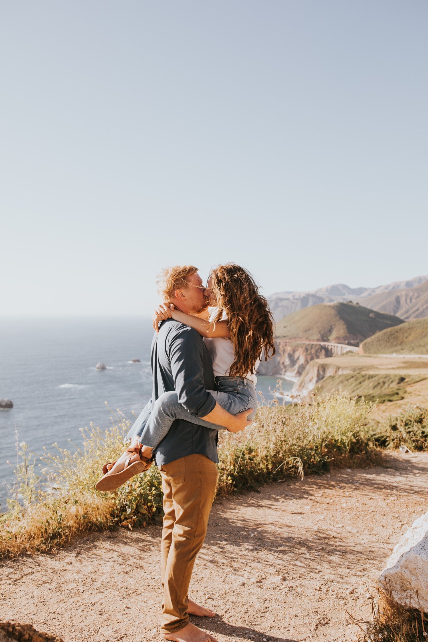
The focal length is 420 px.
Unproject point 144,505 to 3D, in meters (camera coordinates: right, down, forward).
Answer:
(-0.73, 1.95, 4.48)

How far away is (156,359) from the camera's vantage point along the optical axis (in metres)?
2.54

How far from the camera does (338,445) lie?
6.68 metres

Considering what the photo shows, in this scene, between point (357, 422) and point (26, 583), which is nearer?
point (26, 583)

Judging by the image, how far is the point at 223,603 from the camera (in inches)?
123

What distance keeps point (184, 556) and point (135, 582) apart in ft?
4.37

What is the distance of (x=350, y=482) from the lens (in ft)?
19.4

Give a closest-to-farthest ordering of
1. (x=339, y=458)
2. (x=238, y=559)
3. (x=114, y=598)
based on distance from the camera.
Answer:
(x=114, y=598) → (x=238, y=559) → (x=339, y=458)

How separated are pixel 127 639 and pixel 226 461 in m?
3.04

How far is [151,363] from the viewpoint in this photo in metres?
2.69

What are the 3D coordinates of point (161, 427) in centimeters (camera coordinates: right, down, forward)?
(-30, 60, 238)

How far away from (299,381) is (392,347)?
1839 cm

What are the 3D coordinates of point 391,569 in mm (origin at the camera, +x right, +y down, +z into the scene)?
(1111, 1557, 2654)

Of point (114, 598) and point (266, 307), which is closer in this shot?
point (266, 307)

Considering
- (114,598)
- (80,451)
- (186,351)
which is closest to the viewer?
(186,351)

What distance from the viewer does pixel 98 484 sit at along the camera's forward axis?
2.55m

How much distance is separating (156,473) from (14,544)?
149 cm

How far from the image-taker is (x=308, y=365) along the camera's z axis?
70.8 meters

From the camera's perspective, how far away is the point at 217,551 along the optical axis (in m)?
3.95

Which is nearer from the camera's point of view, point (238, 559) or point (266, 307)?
point (266, 307)

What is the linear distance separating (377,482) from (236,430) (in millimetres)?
4507

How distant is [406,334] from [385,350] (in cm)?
646

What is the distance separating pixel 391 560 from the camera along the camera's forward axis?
2738mm
